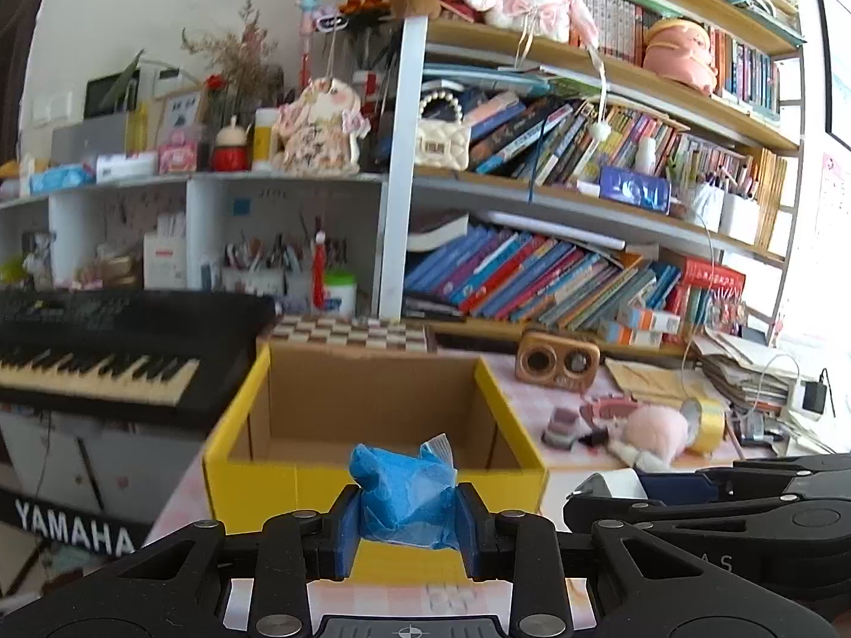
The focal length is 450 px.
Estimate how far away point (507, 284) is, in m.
0.89
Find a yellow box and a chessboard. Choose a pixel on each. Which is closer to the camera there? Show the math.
Yellow box: pixel (278, 449), depth ≈ 49.4 cm
Chessboard: pixel (315, 330), depth ≈ 73.1 cm
Depths: 49.4 < 73.1
Closer to the camera: yellow box
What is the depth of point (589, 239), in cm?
84.4
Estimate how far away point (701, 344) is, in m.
0.83
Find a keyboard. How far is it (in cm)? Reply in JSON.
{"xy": [155, 357], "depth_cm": 64.0}
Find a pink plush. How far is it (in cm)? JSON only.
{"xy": [656, 430], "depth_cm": 51.1}
